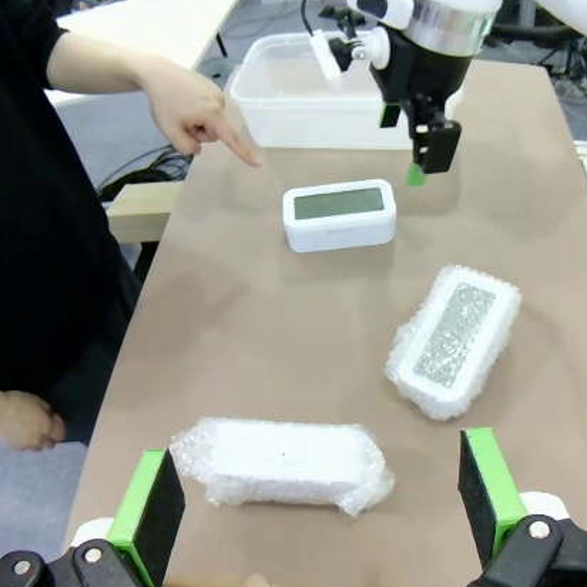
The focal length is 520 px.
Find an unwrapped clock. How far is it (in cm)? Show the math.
Pixel: (339, 215)
Edge pixels: (282, 223), (397, 209)
Apparent size = sqrt((397 - 282)^2 + (223 - 209)^2) = 116 px
Physical size ≈ 13.7 cm
Depth = focal length * physical size / apparent size = 520 * 13.7 / 116 = 61.4 cm
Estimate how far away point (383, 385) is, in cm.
52.9
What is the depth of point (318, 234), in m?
0.613
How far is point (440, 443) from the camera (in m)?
0.486
